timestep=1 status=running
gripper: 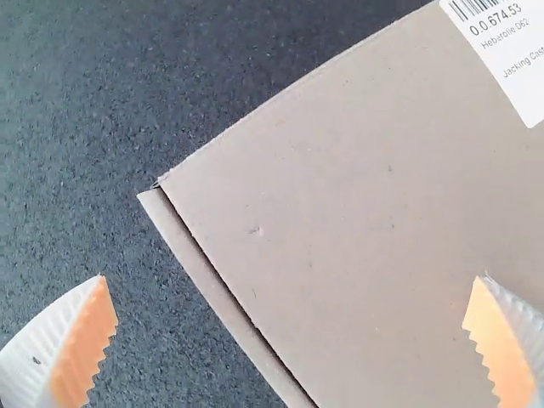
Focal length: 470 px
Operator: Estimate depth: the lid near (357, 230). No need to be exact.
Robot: 5 in
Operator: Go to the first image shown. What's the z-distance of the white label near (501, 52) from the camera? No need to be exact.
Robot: 4 in
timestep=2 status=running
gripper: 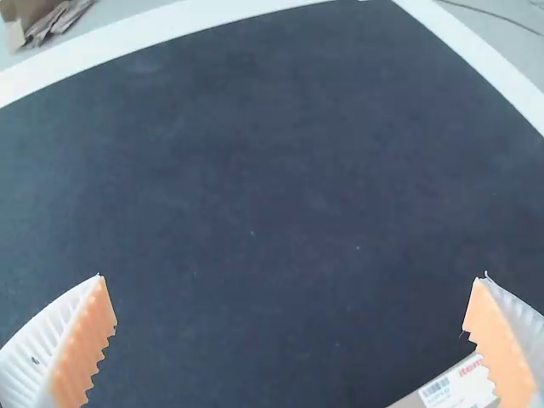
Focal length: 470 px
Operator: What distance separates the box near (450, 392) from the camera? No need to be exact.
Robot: 13 in
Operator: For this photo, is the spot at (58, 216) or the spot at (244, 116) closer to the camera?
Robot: the spot at (58, 216)
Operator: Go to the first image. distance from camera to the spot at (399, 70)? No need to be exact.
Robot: 5 in
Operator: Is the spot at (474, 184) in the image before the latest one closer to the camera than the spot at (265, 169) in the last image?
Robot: yes
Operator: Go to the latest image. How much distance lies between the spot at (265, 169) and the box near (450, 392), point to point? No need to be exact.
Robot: 14 in
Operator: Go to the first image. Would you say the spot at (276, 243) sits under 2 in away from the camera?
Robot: no
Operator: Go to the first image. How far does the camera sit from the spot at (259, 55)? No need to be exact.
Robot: 8 in
